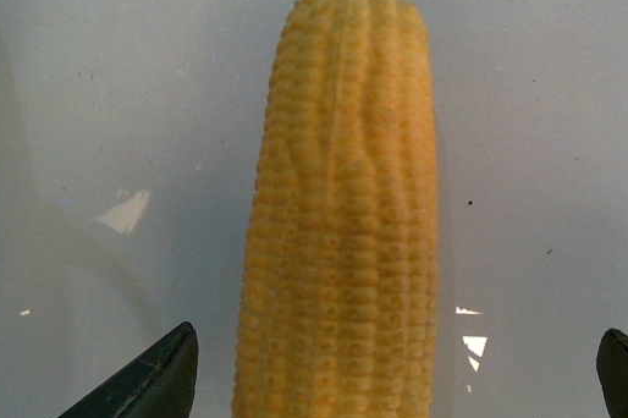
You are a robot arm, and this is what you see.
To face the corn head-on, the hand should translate 0.010m to the left and 0.016m up.
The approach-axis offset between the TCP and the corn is 0.014m.
